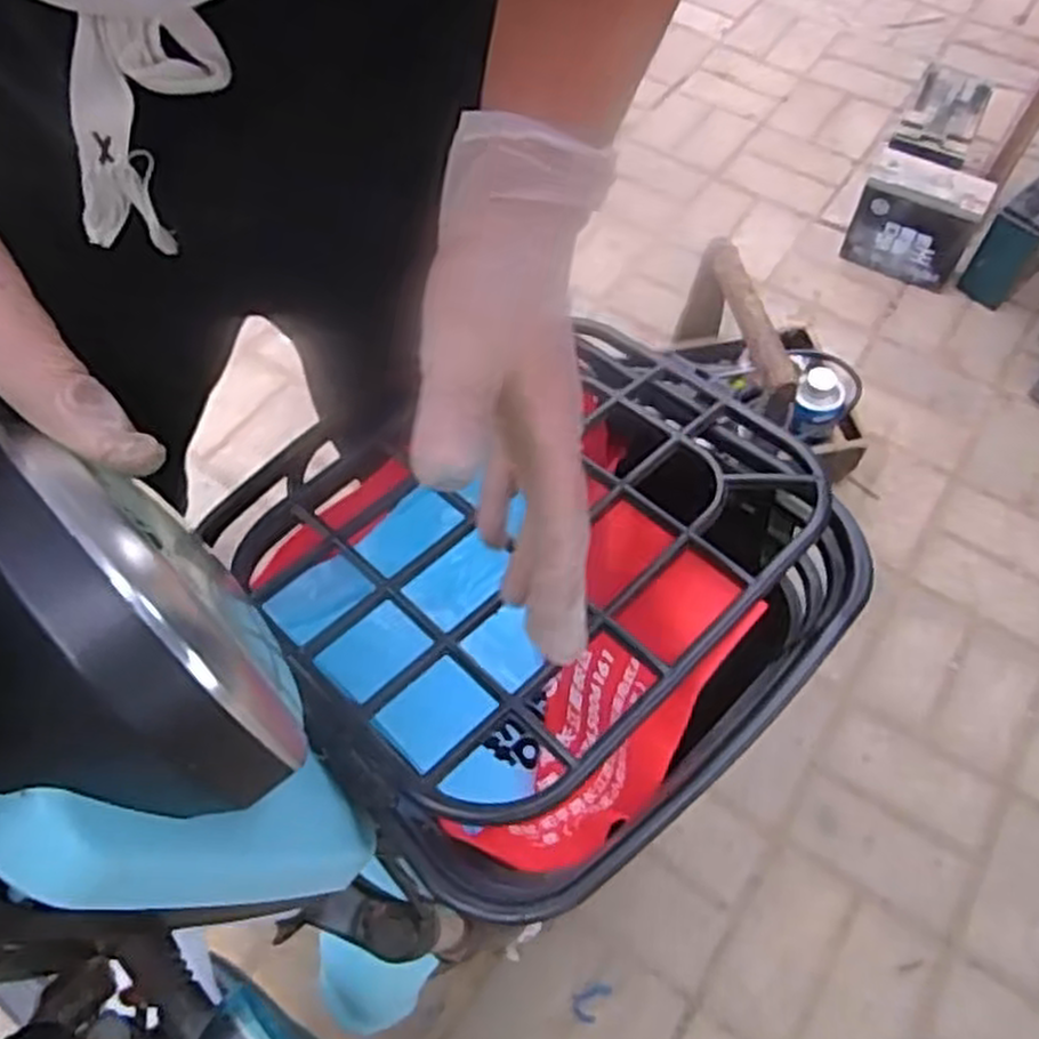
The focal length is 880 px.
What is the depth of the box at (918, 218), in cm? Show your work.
Opposite edges: (940, 164), (896, 280)
Physical size ≈ 19.6 cm
Size in pixels = sqrt((940 - 896)^2 + (280 - 164)^2) = 124 px
Distance from the camera = focal length * physical size / size in pixels = 880 * 19.6 / 124 = 139.1 cm
